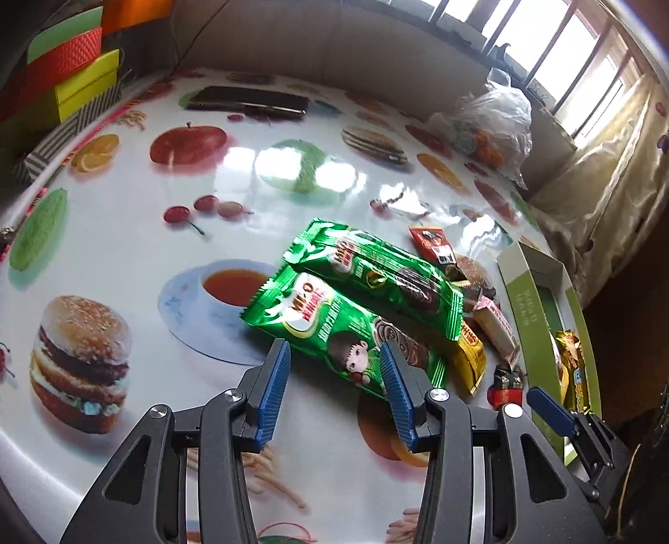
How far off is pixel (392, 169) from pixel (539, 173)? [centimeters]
approximately 64.5 cm

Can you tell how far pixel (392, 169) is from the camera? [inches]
approximately 10.9 in

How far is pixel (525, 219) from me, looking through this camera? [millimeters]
approximately 368 mm

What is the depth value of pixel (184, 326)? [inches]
approximately 5.0 in

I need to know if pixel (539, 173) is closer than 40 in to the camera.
yes

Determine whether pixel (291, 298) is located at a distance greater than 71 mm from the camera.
yes

